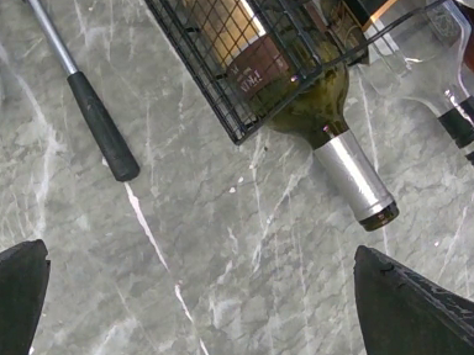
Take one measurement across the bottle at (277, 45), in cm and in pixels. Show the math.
Real size ≈ 7.1 cm
Opposite edges: (228, 78), (320, 18)
Apparent size = √((320 − 228)² + (78 − 18)²) = 110 px
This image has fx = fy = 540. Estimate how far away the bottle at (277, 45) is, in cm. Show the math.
Depth = focal length × real size ÷ apparent size = 540 × 7.1 ÷ 110 = 34.9 cm
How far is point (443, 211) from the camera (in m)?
0.45
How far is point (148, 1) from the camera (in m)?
0.40
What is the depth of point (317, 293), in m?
0.40
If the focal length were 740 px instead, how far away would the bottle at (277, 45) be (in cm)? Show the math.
Depth = focal length × real size ÷ apparent size = 740 × 7.1 ÷ 110 = 47.8 cm
